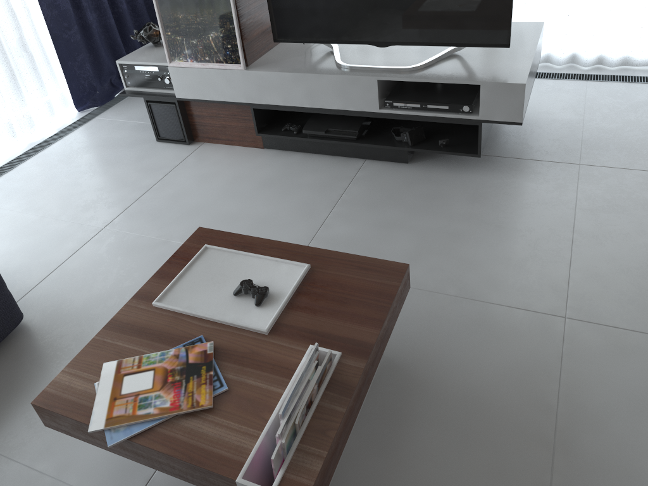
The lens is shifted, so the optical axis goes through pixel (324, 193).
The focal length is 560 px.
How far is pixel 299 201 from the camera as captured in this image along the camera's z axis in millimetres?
2763

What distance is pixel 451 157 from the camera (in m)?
2.95

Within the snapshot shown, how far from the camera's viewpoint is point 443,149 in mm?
2771

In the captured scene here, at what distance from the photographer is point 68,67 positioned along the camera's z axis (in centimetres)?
397

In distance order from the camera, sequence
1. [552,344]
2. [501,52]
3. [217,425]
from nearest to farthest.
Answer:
[217,425]
[552,344]
[501,52]

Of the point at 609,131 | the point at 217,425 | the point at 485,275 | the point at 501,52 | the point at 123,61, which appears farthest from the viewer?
the point at 123,61

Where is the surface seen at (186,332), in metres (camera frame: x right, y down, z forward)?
(-0.40, 0.40, 1.62)

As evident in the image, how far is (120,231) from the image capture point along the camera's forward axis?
8.91 feet

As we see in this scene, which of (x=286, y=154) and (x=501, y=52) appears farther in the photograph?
(x=286, y=154)

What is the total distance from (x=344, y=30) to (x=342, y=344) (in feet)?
5.94

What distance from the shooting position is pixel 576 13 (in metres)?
3.61

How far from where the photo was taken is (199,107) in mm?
3301

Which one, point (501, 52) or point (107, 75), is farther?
point (107, 75)

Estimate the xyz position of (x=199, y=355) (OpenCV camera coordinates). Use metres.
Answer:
(-0.34, 0.44, 1.52)

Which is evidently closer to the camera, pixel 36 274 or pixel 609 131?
pixel 36 274

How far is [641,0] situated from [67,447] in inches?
148

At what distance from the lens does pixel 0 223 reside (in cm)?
291

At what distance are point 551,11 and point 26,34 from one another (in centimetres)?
344

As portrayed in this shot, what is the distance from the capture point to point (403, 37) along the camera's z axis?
2.73 meters

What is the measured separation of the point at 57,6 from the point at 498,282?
3.39 m

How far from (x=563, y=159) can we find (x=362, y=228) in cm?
112

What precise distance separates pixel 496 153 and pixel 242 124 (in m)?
1.42

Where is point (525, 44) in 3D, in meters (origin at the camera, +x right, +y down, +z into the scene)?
(1.01, -0.75, 2.81)
